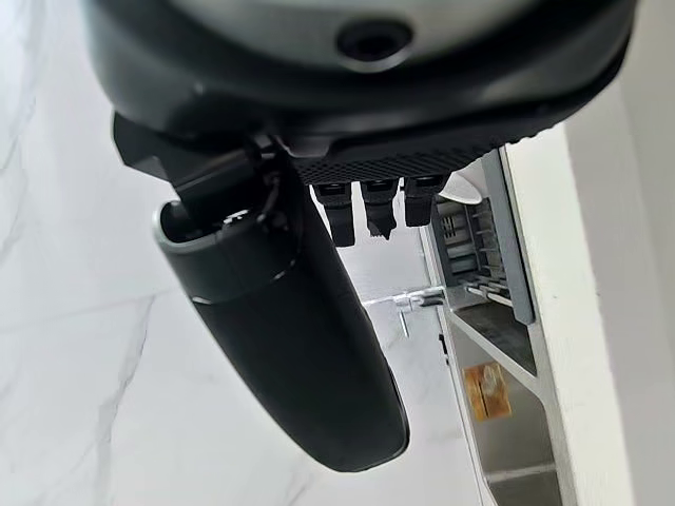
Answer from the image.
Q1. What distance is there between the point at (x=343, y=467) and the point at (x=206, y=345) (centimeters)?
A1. 74.9 cm.

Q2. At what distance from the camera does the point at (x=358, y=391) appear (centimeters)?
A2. 6.5 cm.

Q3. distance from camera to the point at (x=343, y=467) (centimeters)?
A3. 7.1 cm.

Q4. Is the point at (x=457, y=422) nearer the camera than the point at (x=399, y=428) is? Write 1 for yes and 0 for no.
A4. 0

